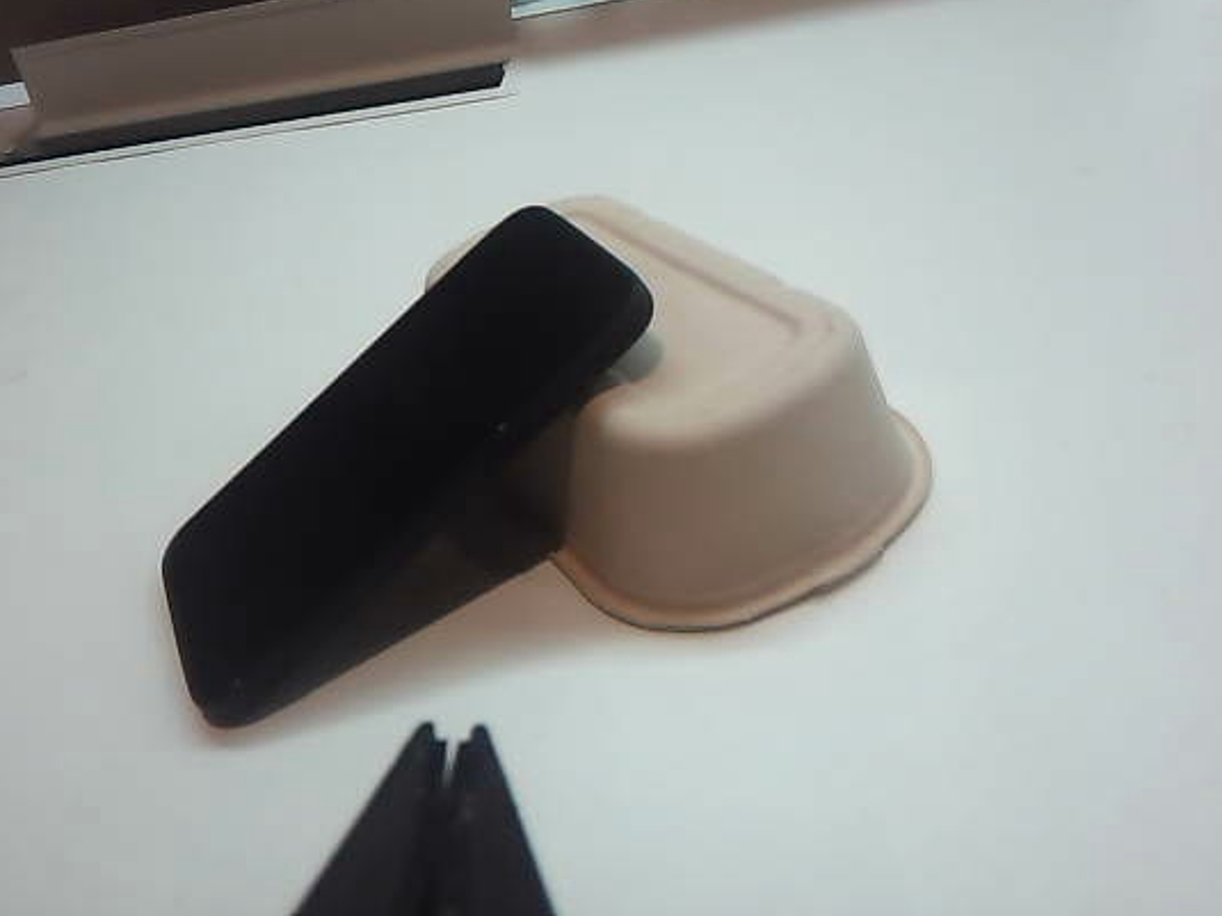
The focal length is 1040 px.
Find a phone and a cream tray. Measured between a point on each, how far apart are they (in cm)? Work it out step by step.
Phone: at (403, 480), depth ≈ 28.3 cm
Cream tray: at (745, 458), depth ≈ 26.3 cm
Offset across the image ≈ 9.0 cm
Depth offset = 28.3 - 26.3 = 2.0 cm
Straight-line distance = √(offset across the image² + depth offset²) = √(9.0² + 2.0²) = 9.2 cm
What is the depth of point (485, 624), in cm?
28.8
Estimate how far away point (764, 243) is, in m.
0.427
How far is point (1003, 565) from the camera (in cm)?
27.0
